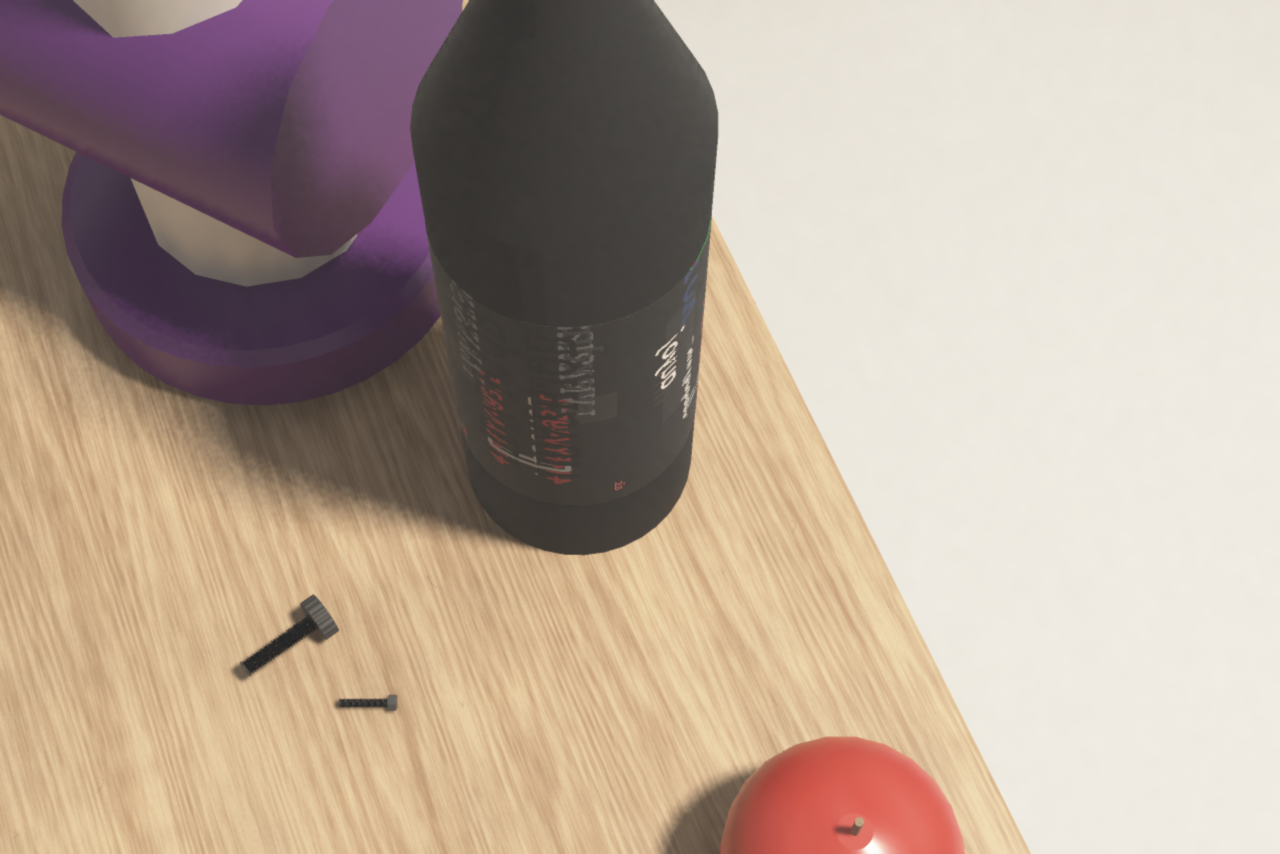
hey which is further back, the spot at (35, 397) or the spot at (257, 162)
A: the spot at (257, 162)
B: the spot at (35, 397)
B: the spot at (35, 397)
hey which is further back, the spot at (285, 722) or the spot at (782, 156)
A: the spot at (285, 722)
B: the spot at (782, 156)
B: the spot at (782, 156)
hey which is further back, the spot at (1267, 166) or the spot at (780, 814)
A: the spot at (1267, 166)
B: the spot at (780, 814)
A: the spot at (1267, 166)
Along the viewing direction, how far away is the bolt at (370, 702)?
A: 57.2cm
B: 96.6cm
A: 57.2cm
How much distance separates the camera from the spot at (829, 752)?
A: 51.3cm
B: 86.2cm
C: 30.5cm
A: 51.3cm
